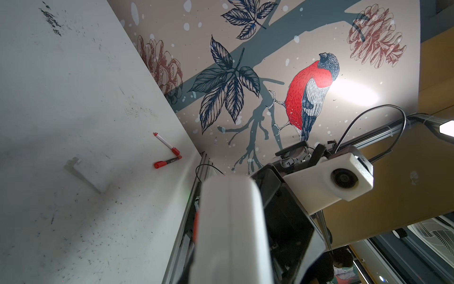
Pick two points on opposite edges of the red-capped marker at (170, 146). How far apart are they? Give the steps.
Physical size ~ 10.1 cm
Opposite edges: (155, 132), (179, 154)
Size in the image = sqrt((179 - 155)**2 + (154 - 132)**2) = 33 px
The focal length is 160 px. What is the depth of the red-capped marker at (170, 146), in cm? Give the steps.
Depth = focal length * physical size / size in the image = 160 * 10.1 / 33 = 49.0 cm
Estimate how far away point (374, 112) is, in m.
0.690
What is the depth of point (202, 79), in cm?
66.7
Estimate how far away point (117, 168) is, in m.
0.312
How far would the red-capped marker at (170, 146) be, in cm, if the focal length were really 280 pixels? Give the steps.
Depth = focal length * physical size / size in the image = 280 * 10.1 / 33 = 85.7 cm
